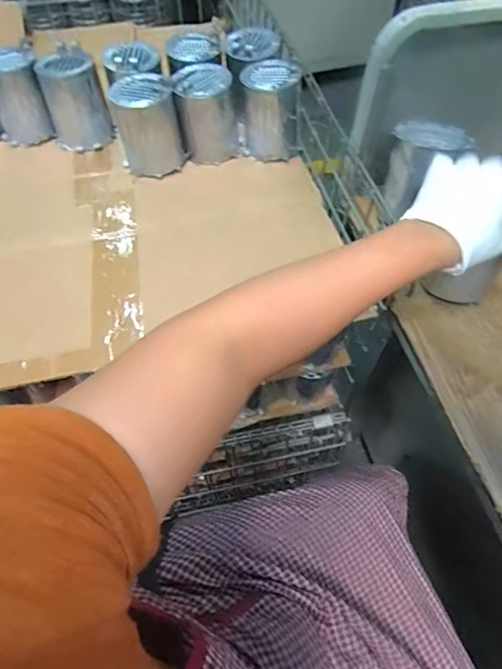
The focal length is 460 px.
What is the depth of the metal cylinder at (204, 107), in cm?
70.5
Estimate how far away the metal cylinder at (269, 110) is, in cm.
71.3
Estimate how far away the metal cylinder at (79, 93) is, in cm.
72.6
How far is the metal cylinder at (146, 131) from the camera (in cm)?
69.1
